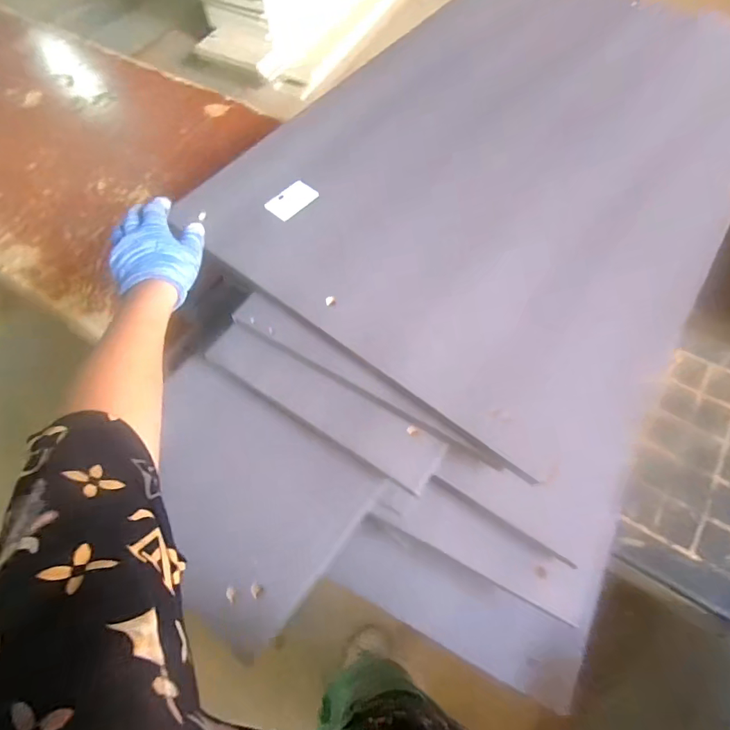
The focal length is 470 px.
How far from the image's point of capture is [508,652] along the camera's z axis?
0.59 meters

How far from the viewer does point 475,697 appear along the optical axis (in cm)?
112.2

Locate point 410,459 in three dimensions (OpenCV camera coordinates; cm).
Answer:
(4.5, 9.4, 46.6)

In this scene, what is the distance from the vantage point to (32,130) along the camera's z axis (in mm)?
1222

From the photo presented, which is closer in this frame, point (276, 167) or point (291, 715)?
point (276, 167)

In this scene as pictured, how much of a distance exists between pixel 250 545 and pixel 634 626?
3.739ft

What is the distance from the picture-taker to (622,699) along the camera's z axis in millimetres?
1120

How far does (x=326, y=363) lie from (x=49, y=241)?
906 millimetres

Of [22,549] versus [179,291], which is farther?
[179,291]

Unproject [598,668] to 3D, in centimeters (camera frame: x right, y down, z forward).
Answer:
(58.0, 75.4, 118.3)

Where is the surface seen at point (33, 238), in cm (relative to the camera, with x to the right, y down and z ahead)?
(-75.8, -29.0, 105.3)

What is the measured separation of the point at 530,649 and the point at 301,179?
2.170ft

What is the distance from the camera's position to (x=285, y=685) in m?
1.25

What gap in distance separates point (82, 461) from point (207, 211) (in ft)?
1.36

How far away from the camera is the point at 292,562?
1.543 ft

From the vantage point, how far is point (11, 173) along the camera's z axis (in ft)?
3.81

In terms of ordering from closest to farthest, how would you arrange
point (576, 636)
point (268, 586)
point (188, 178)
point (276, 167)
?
point (268, 586), point (576, 636), point (276, 167), point (188, 178)

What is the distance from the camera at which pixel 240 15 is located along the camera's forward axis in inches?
91.14

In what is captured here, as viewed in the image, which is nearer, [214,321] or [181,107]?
[214,321]

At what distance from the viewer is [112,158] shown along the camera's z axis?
1.15 metres

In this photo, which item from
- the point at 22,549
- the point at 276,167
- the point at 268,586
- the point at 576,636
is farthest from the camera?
the point at 276,167

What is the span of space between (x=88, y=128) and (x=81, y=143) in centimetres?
6.4

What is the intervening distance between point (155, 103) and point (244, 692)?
61.73 inches
